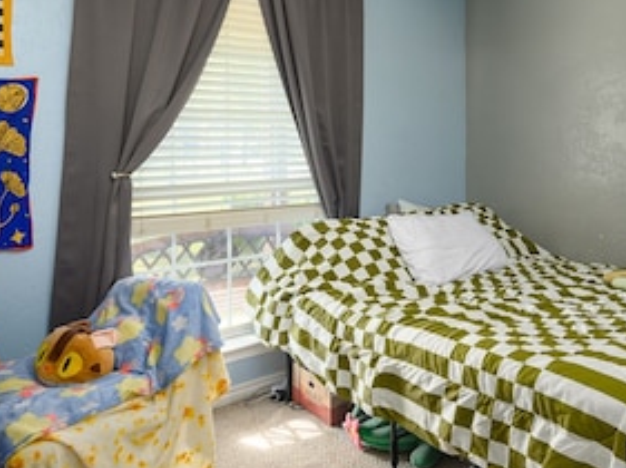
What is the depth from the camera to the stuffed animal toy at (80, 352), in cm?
212.1
